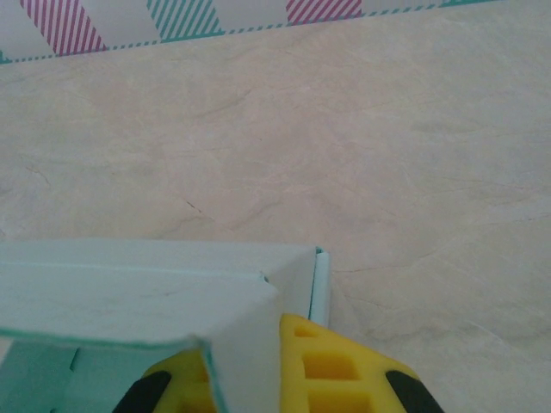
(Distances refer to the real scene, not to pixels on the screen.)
(1) Find the distance between the spot at pixel (21, 110) and the spot at pixel (277, 59).
Solution: 30.6cm.
(2) Find the distance between the spot at pixel (466, 62) and the spot at pixel (139, 34).
Solution: 39.8cm.
(3) Find the distance between the spot at pixel (314, 131) and the spot at pixel (439, 18).
Solution: 19.9cm.
(4) The spot at pixel (314, 131) is how far from the camera?
Solution: 27.8cm.
(5) If I'm looking through this camera, how far away is the spot at pixel (21, 110)?
Solution: 39.5cm.
(6) How far from the camera would you say the spot at pixel (139, 34) is?
Solution: 45.3cm.
(7) Tell me how far into the scene the spot at pixel (439, 18) sits, measured from the camera.
Solution: 34.2cm.
(8) Pick the farther one: the spot at pixel (466, 62) or the spot at pixel (456, 144).
Solution: The spot at pixel (466, 62).
